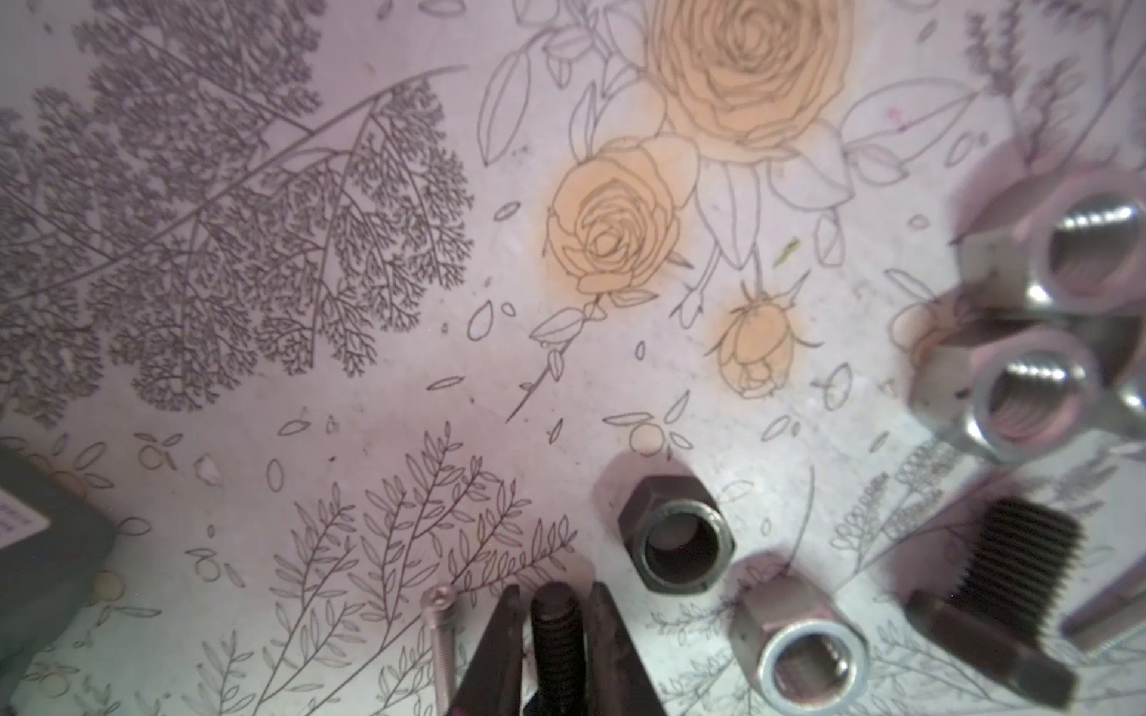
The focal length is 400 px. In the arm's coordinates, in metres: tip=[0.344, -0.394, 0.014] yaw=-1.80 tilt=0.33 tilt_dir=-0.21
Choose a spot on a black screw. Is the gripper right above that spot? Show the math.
Black screw: at (558, 645)
Where the gripper would land: (561, 596)
Offset right in the image ≈ -0.001 m
Offset up in the image ≈ -0.002 m
Image right, in the arm's axes = (cos(yaw), sin(yaw)) = (cos(-1.80), sin(-1.80)) = (-0.227, -0.974)
Image up, in the arm's axes = (-sin(yaw), cos(yaw)) = (0.974, -0.227)
Move = offset right × image right + offset up × image up = -0.001 × (-0.227, -0.974) + (-0.002) × (0.974, -0.227) = (-0.002, 0.001) m
Target = tip + move = (0.344, -0.394) + (-0.002, 0.001) = (0.342, -0.393) m
Length of the move = √((-0.002)² + 0.001²) = 0.002 m
Lined up (within 0.02 m)? 0.002 < 0.02, so yes
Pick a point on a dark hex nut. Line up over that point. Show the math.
Dark hex nut: at (679, 539)
Where the gripper would land: (561, 596)
Offset right in the image ≈ 0.026 m
Offset up in the image ≈ 0.016 m
Image right, in the arm's axes = (cos(yaw), sin(yaw)) = (cos(-1.80), sin(-1.80)) = (-0.227, -0.974)
Image up, in the arm's axes = (-sin(yaw), cos(yaw)) = (0.974, -0.227)
Move = offset right × image right + offset up × image up = 0.026 × (-0.227, -0.974) + 0.016 × (0.974, -0.227) = (0.010, -0.029) m
Target = tip + move = (0.344, -0.394) + (0.010, -0.029) = (0.354, -0.423) m
Length of the move = √(0.010² + (-0.029)²) = 0.031 m
Already lined up (within 0.02 m)? 0.031 ≥ 0.02, so no
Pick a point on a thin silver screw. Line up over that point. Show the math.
Thin silver screw: at (443, 645)
Where the gripper would land: (561, 596)
Offset right in the image ≈ -0.028 m
Offset up in the image ≈ -0.011 m
Image right, in the arm's axes = (cos(yaw), sin(yaw)) = (cos(-1.80), sin(-1.80)) = (-0.227, -0.974)
Image up, in the arm's axes = (-sin(yaw), cos(yaw)) = (0.974, -0.227)
Move = offset right × image right + offset up × image up = -0.028 × (-0.227, -0.974) + (-0.011) × (0.974, -0.227) = (-0.004, 0.030) m
Target = tip + move = (0.344, -0.394) + (-0.004, 0.030) = (0.340, -0.364) m
Length of the move = √((-0.004)² + 0.030²) = 0.030 m
Already lined up (within 0.02 m)? 0.030 ≥ 0.02, so no
